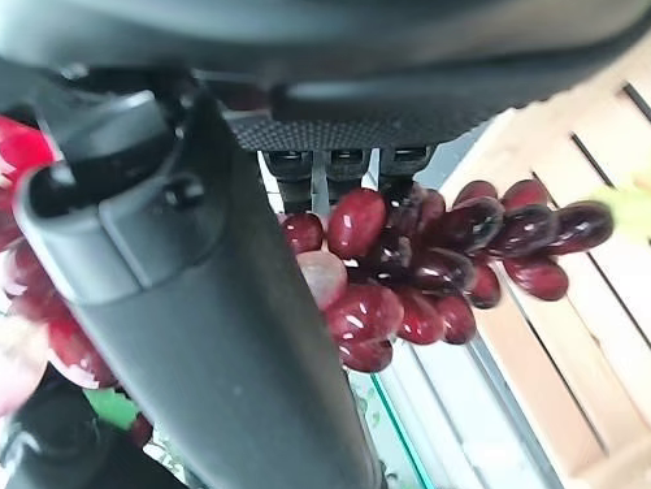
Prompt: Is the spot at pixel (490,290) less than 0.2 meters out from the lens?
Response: yes

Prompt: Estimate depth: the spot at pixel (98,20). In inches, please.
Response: Depth: 1.7 inches.

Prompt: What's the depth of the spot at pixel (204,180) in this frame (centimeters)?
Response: Approximately 5.3 centimeters.

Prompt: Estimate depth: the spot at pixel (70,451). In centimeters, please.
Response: 13.0 centimeters from the camera.

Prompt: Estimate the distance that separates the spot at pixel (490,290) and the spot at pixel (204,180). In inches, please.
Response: It comes to 4.9 inches.

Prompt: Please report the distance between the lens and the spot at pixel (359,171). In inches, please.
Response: 5.3 inches or so.

